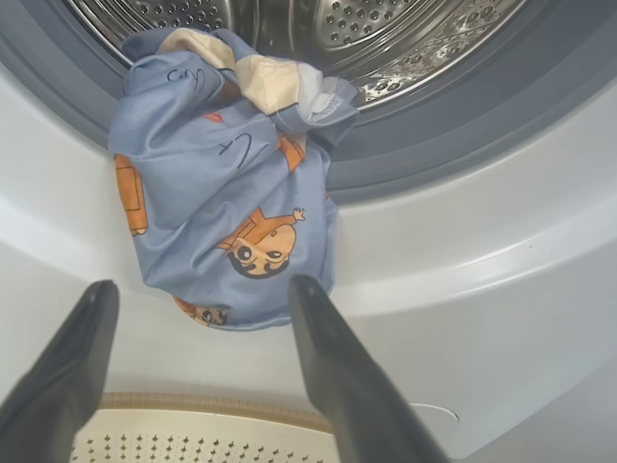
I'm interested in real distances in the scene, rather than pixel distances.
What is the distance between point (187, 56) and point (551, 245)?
222mm

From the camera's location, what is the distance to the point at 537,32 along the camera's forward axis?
0.225 metres

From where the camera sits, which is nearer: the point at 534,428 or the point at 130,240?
the point at 130,240

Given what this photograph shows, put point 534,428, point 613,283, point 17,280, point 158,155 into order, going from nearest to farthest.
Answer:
point 158,155 < point 17,280 < point 613,283 < point 534,428

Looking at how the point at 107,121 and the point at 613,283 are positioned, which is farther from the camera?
the point at 613,283

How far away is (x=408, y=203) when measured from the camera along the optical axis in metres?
0.255

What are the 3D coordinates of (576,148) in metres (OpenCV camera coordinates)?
(0.131, -0.041, 0.242)

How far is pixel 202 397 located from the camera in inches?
12.18

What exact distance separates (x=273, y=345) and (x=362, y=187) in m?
0.132

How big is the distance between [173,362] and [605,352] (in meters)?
0.308

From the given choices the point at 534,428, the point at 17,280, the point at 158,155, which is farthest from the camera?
the point at 534,428

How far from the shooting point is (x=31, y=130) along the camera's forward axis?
7.32 inches

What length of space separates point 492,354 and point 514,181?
0.144m

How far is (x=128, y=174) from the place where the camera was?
0.182m

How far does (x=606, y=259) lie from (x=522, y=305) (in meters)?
0.052

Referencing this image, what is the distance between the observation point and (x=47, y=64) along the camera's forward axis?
0.550ft

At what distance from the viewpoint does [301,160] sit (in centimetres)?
22.0

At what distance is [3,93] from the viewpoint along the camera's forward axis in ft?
0.562

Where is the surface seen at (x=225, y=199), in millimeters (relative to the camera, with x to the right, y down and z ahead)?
(-38, -15, 201)

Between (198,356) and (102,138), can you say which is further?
(198,356)

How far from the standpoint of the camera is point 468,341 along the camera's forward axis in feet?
1.063

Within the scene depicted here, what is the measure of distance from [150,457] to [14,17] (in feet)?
1.056

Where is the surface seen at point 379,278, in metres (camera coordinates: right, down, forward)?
(0.043, 0.029, 0.285)
